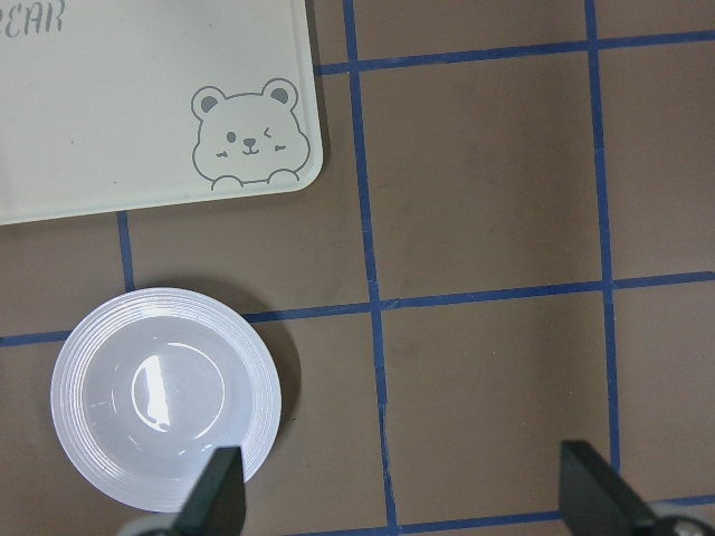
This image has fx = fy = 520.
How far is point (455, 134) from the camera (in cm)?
51.7
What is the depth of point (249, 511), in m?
0.549
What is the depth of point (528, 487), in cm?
54.8
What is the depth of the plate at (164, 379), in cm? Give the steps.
Physical span ≈ 22.1 cm
Edge pixels: (60, 441), (267, 351)
Span in the image = √((267 − 60)² + (441 − 351)²) = 226 px
Depth = focal length × physical span / span in the image = 520 × 22.1 / 226 = 50.8 cm
